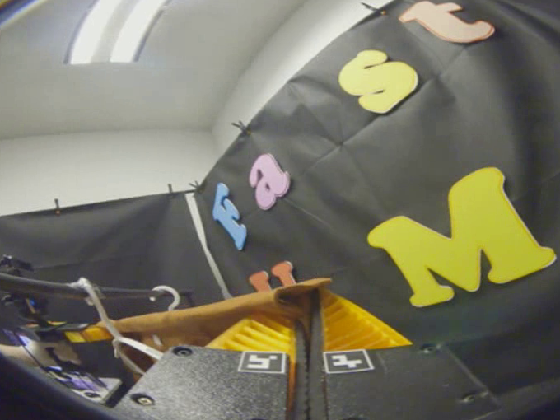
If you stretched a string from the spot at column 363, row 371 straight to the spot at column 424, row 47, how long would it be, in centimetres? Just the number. 66.5
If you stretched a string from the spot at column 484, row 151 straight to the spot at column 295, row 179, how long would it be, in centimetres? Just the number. 55.2
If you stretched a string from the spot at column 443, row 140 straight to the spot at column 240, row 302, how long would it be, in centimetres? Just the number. 51.0
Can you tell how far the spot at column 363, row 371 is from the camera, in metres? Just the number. 0.057
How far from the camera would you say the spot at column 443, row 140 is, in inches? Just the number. 16.2
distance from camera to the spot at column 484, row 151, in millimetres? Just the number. 339
